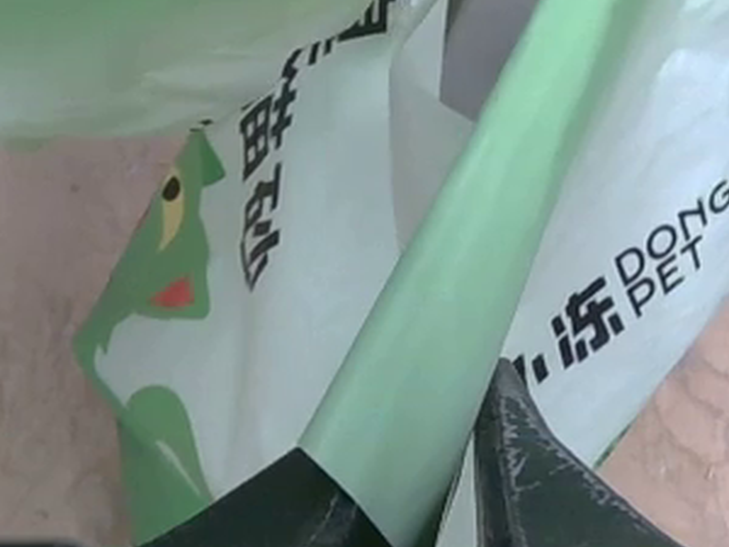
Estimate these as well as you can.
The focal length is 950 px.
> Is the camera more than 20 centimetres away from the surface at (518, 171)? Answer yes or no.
No
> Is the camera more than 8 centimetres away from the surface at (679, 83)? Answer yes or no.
Yes
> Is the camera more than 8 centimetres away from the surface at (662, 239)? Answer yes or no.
Yes
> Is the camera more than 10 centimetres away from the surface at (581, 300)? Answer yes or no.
Yes
